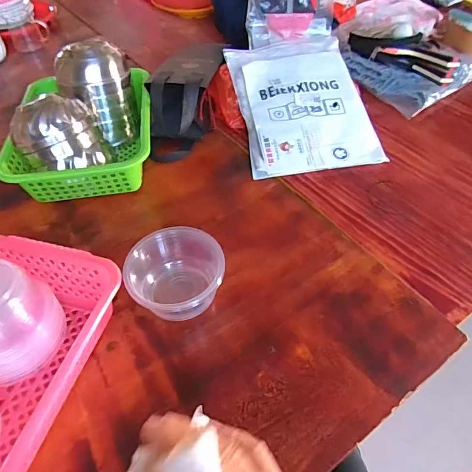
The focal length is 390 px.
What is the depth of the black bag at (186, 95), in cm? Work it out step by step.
Edges: (190, 46), (165, 162)
Actual span ~ 21.9 cm
Span in pixels = sqrt((190 - 165)**2 + (162 - 46)**2) = 119 px
Distance = focal length * actual span / span in pixels = 390 * 21.9 / 119 = 71.8 cm
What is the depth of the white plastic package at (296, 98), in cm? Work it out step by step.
Edges: (224, 50), (387, 161)
Actual span ~ 35.8 cm
Span in pixels = sqrt((387 - 224)**2 + (161 - 50)**2) = 197 px
Distance = focal length * actual span / span in pixels = 390 * 35.8 / 197 = 70.9 cm
